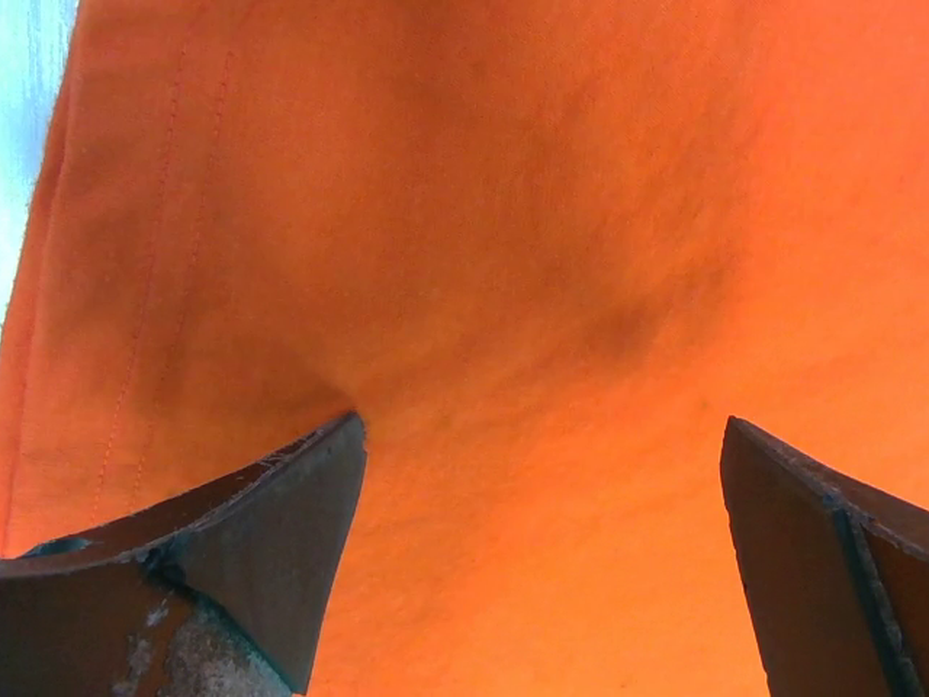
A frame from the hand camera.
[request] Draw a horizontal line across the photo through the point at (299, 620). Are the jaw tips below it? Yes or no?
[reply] No.
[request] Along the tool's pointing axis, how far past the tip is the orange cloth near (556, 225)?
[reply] Roughly 3.5 cm.
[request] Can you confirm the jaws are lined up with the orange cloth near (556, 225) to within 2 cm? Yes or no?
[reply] No.
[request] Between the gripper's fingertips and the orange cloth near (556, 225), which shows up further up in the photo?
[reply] The orange cloth near (556, 225).
